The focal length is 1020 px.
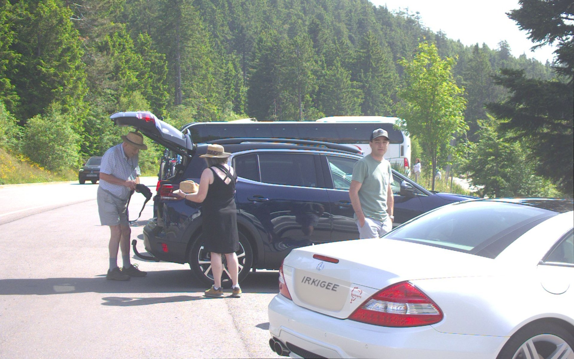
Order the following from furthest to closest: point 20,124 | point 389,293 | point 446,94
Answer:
point 20,124, point 446,94, point 389,293

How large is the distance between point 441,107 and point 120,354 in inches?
802

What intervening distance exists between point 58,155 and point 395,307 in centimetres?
7020

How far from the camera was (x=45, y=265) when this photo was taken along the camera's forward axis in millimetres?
13309

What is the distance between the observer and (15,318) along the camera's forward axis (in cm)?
936

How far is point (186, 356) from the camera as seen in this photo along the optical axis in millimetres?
7688

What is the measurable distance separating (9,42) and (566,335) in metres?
74.1

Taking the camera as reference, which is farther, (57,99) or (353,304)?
(57,99)

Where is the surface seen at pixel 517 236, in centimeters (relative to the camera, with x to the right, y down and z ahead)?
(129, 34, 568)

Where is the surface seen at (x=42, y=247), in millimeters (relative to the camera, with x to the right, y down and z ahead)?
(-3707, 1090, 15629)

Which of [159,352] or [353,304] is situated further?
[159,352]

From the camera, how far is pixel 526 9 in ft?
68.1

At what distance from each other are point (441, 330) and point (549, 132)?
1596 cm

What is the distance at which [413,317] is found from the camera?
17.8 feet

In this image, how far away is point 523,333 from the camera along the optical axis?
5.43 m

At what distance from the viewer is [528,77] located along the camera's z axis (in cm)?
2091

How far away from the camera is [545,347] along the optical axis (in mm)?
5551

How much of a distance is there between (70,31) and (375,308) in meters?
77.3

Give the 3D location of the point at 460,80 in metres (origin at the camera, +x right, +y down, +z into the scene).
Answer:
(4.62, -2.48, 26.96)

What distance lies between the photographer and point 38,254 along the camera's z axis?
14.8 metres

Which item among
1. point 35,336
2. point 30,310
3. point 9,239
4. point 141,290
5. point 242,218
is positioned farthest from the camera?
point 9,239

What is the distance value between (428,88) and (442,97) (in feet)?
1.41

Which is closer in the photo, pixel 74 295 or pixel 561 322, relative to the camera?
pixel 561 322
